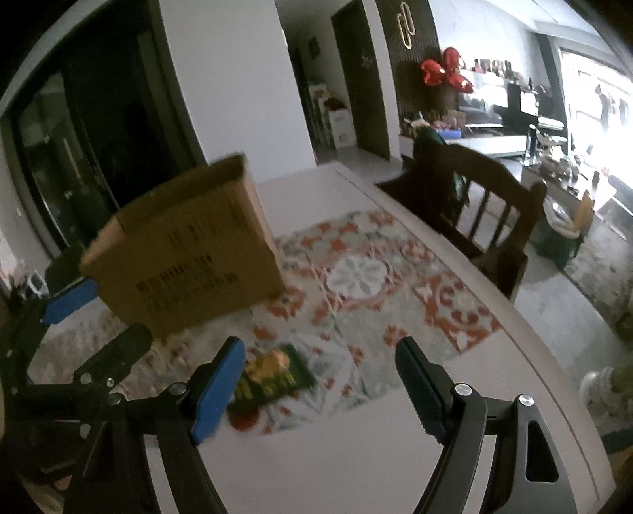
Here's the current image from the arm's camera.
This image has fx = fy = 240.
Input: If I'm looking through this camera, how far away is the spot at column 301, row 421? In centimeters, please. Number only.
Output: 18.0
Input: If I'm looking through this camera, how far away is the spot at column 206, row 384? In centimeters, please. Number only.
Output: 7.6
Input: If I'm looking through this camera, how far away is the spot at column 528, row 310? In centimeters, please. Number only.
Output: 94.0
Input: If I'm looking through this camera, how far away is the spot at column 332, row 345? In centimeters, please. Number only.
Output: 23.1
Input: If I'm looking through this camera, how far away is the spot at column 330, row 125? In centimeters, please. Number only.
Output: 296.6
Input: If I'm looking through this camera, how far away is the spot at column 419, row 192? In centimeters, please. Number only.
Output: 55.4
